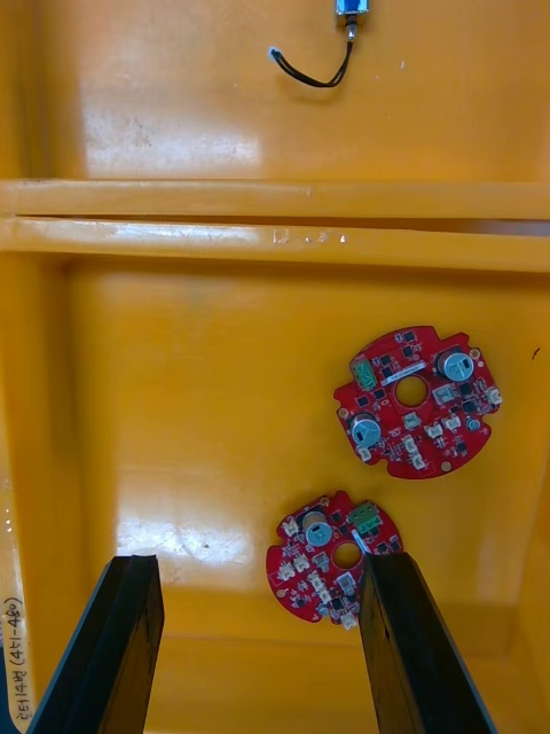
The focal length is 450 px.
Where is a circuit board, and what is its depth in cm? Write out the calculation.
Pixel: (452, 424)
Opposite edges: (387, 334), (448, 471)
Apparent span = √((448 − 387)² + (471 − 334)²) = 150 px
Actual span ≈ 9.0 cm
Depth = focal length × actual span / apparent span = 450 × 9.0 / 150 = 27.0 cm
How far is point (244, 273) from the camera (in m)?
0.263
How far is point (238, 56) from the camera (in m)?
0.237
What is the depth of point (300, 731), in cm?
26.6
